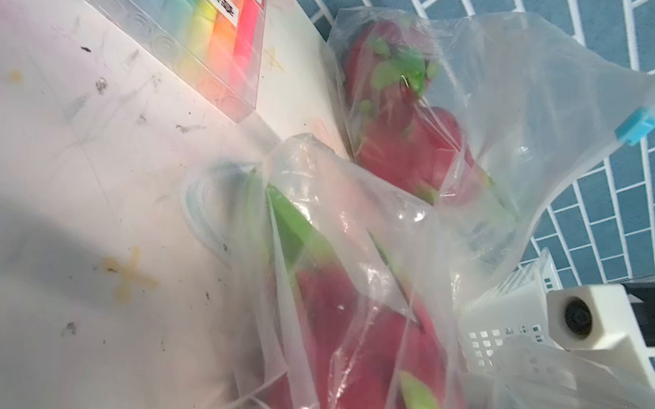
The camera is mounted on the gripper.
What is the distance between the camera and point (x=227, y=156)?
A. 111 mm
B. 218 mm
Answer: B.
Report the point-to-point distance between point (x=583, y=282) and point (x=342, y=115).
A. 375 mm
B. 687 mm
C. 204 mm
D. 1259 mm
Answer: B.
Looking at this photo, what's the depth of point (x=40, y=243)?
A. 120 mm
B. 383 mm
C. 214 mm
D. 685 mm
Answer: A.
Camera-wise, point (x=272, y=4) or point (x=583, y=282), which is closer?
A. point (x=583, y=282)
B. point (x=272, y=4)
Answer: B.
